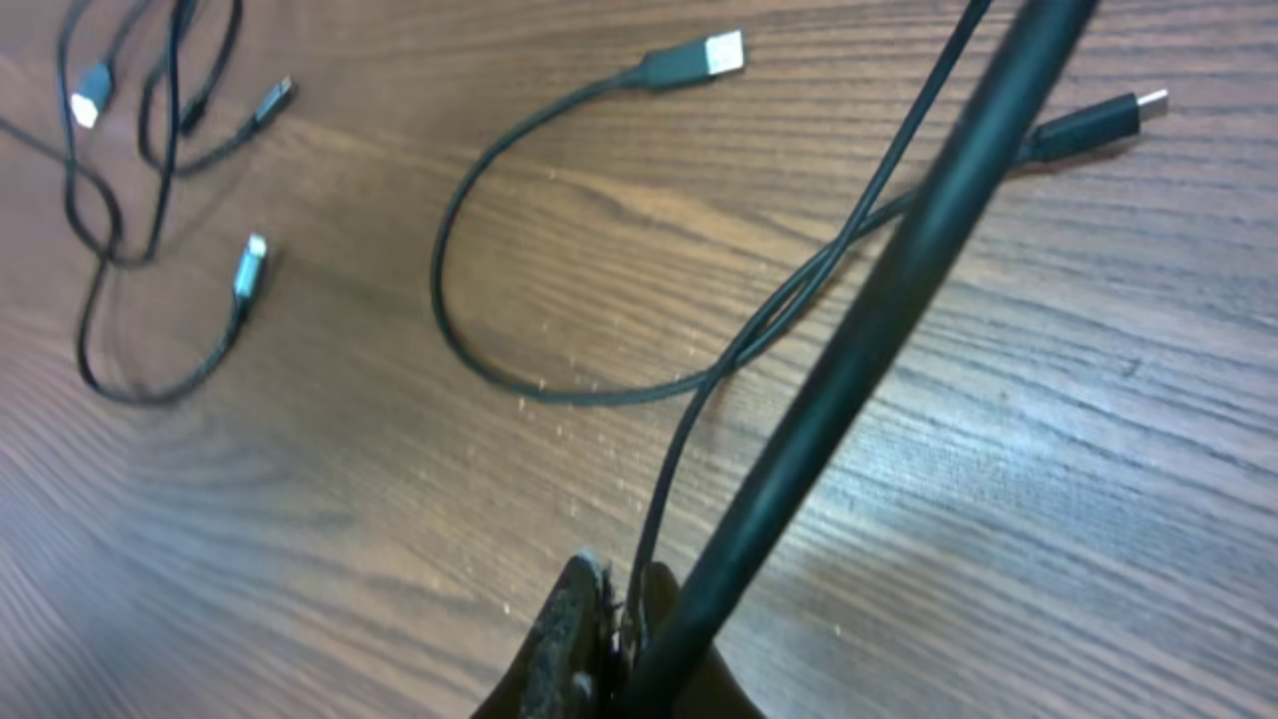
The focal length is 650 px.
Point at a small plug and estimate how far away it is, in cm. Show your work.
Pixel: (90, 98)
Edge pixels: (77, 121), (109, 68)
Size in the image = √((109 − 77)² + (121 − 68)²) = 62 px
True size ≈ 4.5 cm
Depth = focal length × true size / size in the image = 650 × 4.5 / 62 = 47.2 cm
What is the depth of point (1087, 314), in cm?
17.9
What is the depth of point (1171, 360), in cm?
16.9
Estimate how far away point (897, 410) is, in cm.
19.3
